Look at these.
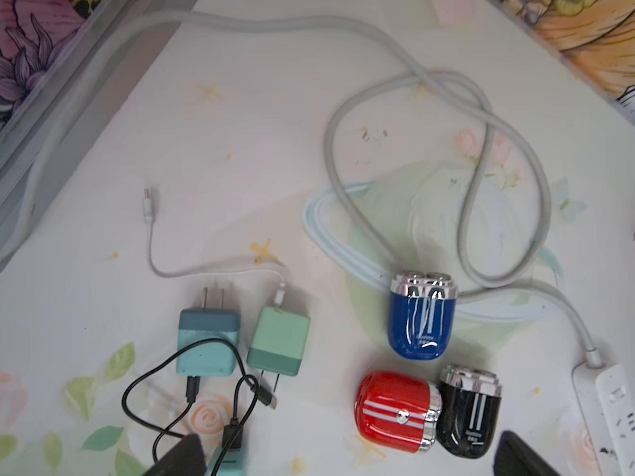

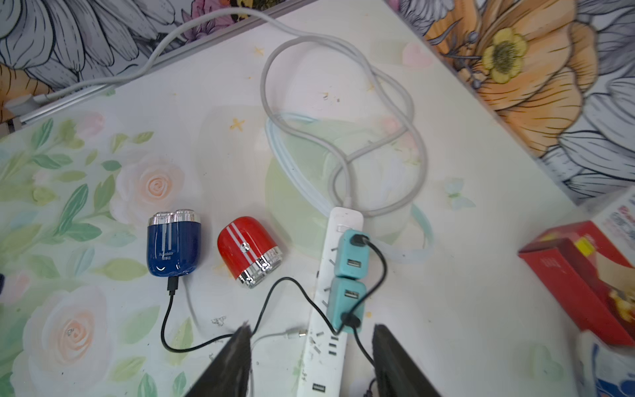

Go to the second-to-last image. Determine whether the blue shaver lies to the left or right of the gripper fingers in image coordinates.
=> right
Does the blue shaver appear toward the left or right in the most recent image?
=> left
